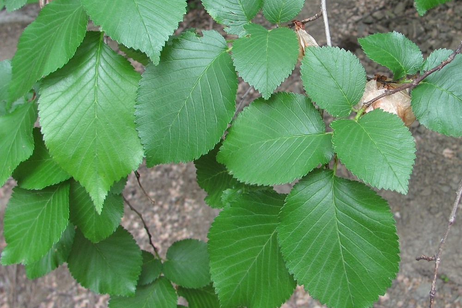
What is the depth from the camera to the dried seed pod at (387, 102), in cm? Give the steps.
Edge pixels: (359, 101), (415, 119)
True size parallel to the image plane: about 3.7 cm
Size in pixels = sqrt((415 - 359)^2 + (119 - 101)^2) = 59 px
Focal length: about 600 px
Distance = focal length * true size / size in pixels = 600 * 3.7 / 59 = 37.6 cm
